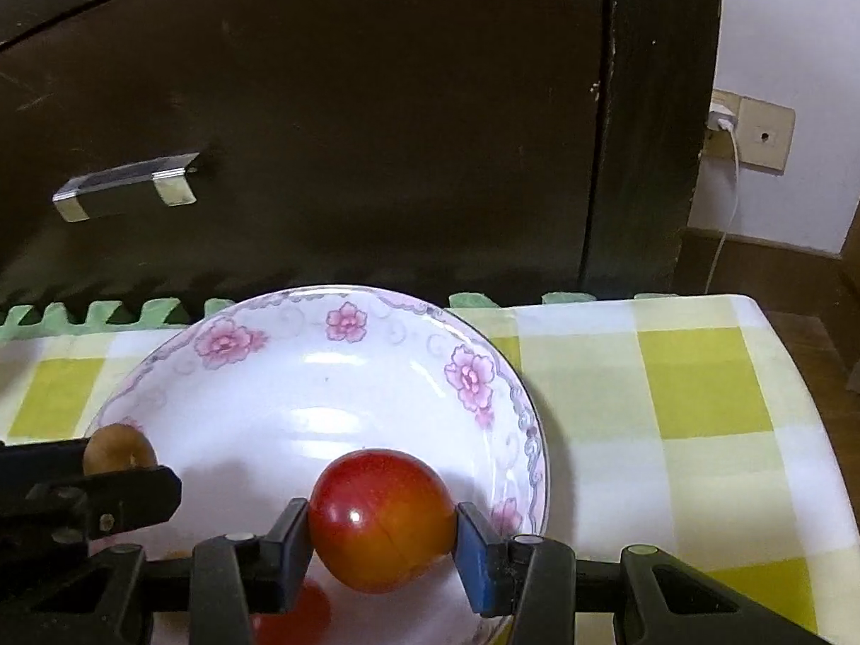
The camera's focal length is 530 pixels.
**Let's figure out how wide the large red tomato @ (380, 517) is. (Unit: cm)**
3.7 cm

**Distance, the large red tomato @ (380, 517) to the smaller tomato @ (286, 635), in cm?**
5.9 cm

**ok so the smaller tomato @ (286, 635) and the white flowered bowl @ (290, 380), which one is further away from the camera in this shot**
the white flowered bowl

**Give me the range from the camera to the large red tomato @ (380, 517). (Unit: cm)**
12.5 cm

